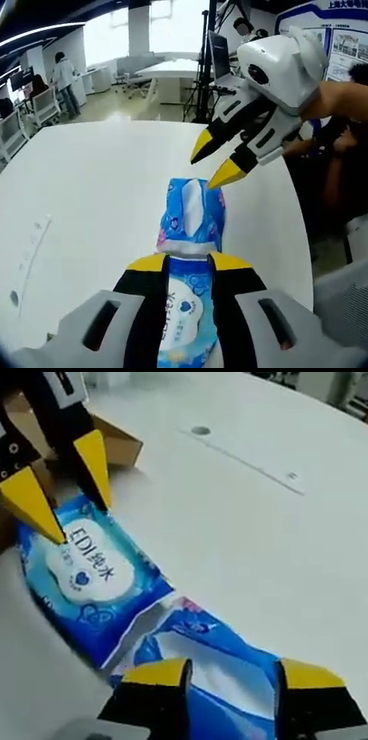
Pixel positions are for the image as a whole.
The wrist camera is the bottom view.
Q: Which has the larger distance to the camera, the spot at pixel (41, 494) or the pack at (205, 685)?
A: pack at (205, 685)
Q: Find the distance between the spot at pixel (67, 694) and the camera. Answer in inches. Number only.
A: 8.3
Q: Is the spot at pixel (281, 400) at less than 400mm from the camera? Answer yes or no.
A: no
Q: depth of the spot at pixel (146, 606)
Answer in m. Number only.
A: 0.230
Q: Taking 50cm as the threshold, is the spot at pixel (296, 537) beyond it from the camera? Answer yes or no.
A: no
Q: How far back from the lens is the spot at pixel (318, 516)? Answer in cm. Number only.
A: 37.0
